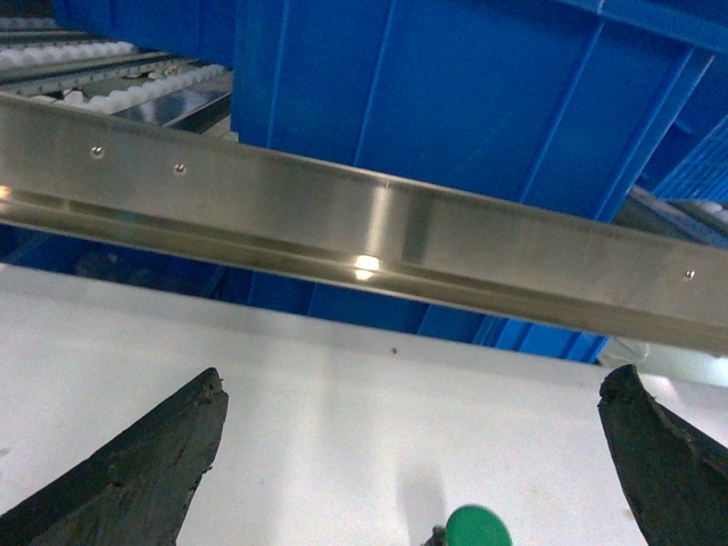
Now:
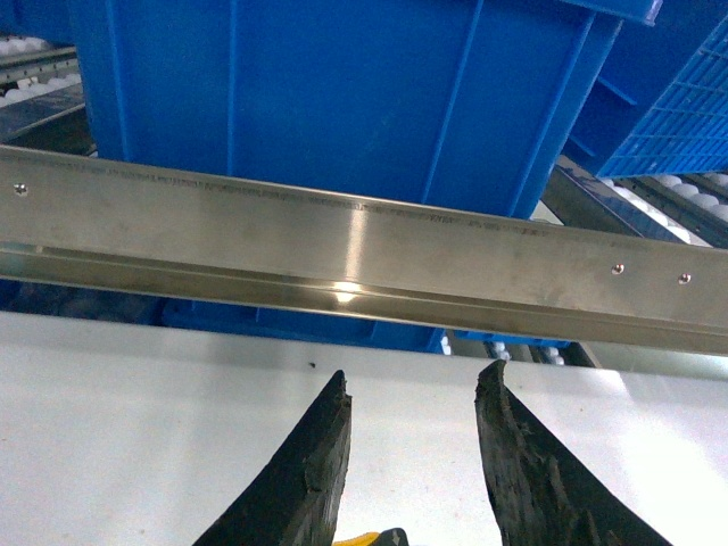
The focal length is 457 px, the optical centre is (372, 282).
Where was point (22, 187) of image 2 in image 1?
[184, 167]
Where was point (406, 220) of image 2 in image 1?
[510, 217]
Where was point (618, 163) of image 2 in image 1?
[668, 186]
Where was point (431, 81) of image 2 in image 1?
[544, 98]
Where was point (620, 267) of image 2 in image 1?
[690, 274]
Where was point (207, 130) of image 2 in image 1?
[342, 128]
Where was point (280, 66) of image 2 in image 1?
[416, 77]
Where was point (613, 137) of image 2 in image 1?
[666, 161]
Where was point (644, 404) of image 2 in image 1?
[693, 409]
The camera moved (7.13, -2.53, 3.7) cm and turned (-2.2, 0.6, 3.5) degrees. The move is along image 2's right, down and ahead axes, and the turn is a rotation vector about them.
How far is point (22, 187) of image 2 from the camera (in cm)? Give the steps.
In image 1: (184, 167)
Lens distortion: small
With the camera's turn undone = (184, 167) rotated by (2.2, -0.6, -3.5) degrees = (169, 160)
Parallax in x = 169 - 22 = 147 px
Pixels from centre = 169 - 372 = -203 px
Depth = (focal length * move right - pixels from centre * move ahead) / parallax = (457 * 7.13 - (-203) * 3.7) / 147 = (3258.41 - (-751.1)) / 147 = 4009.51 / 147 = 27.3 cm
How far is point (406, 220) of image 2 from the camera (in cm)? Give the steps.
In image 1: (510, 217)
Lens distortion: small
With the camera's turn undone = (510, 217) rotated by (2.2, -0.6, -3.5) degrees = (501, 191)
Parallax in x = 501 - 406 = 95 px
Pixels from centre = 501 - 372 = 129 px
Depth = (focal length * move right - pixels from centre * move ahead) / parallax = (457 * 7.13 - 129 * 3.7) / 95 = (3258.41 - 477.3) / 95 = 2781.11 / 95 = 29.3 cm
